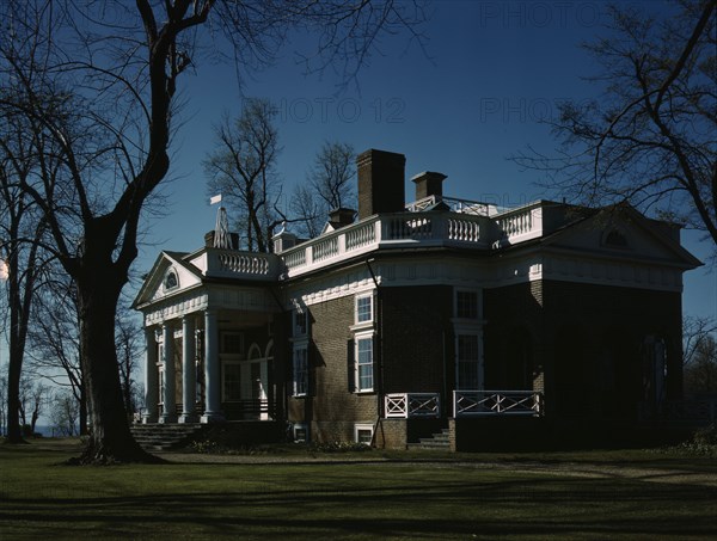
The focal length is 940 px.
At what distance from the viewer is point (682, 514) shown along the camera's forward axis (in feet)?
35.7

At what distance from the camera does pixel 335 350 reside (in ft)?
97.2

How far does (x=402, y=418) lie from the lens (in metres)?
25.7

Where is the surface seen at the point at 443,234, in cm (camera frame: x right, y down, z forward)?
(245, -103, 2692)

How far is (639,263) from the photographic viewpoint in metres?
27.3

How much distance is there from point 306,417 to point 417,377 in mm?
5892

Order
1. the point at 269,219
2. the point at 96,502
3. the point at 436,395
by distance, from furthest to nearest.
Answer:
the point at 269,219, the point at 436,395, the point at 96,502

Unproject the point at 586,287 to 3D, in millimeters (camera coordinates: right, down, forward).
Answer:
(6363, 468, 26250)

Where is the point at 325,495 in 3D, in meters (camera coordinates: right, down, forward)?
(-0.44, 3.04, 12.70)

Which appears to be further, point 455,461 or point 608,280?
point 608,280

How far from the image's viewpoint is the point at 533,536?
30.7 ft

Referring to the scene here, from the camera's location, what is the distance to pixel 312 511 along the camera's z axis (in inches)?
435

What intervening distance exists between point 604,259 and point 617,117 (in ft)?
25.4

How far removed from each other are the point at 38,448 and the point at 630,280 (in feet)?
69.4

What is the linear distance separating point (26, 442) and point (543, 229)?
26.3 m

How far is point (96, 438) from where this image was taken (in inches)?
780

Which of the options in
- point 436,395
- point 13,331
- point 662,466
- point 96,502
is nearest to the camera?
point 96,502

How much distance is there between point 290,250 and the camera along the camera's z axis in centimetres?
3312

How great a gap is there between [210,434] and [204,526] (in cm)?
2068

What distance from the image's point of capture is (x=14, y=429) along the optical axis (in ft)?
131

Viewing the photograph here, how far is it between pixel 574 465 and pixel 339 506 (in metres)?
8.77

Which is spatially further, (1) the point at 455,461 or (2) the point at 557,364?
(2) the point at 557,364

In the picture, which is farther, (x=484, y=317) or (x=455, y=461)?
(x=484, y=317)
